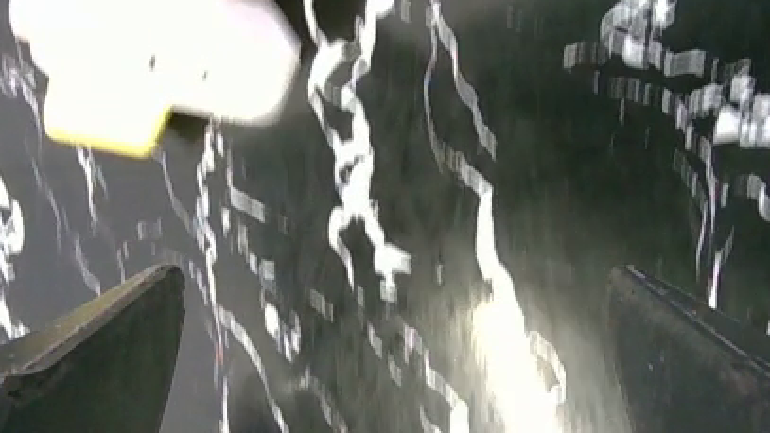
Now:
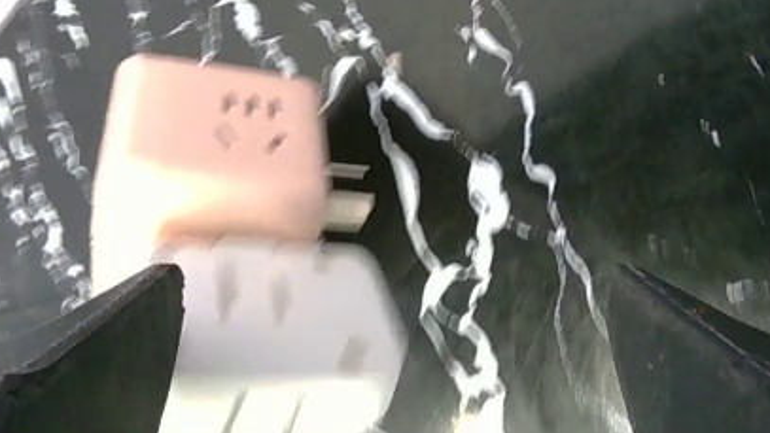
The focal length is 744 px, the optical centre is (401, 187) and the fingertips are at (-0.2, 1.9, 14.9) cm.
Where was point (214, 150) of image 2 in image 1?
out of view
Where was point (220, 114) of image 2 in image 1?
out of view
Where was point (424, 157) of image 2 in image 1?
out of view
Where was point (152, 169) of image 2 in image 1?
out of view
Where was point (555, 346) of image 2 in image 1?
[421, 110]
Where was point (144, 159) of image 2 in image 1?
out of view
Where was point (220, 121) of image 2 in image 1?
out of view
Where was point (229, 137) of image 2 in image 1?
out of view
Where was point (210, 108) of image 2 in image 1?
out of view
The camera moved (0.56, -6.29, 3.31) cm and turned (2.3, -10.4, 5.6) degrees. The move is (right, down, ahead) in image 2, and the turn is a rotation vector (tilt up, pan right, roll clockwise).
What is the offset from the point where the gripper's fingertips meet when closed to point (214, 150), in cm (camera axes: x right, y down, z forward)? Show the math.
Same point in image 1: out of view, so can't triangulate
Estimated depth ≈ 18.4 cm
Right of the camera = (x - centre x) * depth / focal length = (214 - 401) * 18.4 / 744 = -4.6 cm
Down from the camera = (y - centre y) * depth / focal length = (150 - 187) * 18.4 / 744 = -0.9 cm
Offset = (right, down, depth) - fingertips = (-4.6, -0.9, 18.4) - (-0.2, 1.9, 14.9) = (-4.4, -2.8, 3.5) cm
Is that point where the fingertips would close? no
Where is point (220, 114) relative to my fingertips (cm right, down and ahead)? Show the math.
Same point in image 1: out of view, so can't triangulate
Estimated depth ≈ 19.1 cm
Right of the camera = (x - centre x) * depth / focal length = (220 - 401) * 19.1 / 744 = -4.6 cm
Down from the camera = (y - centre y) * depth / focal length = (114 - 187) * 19.1 / 744 = -1.9 cm
Offset = (right, down, depth) - fingertips = (-4.6, -1.9, 19.1) - (-0.2, 1.9, 14.9) = (-4.4, -3.8, 4.2) cm
Is that point where the fingertips would close? no
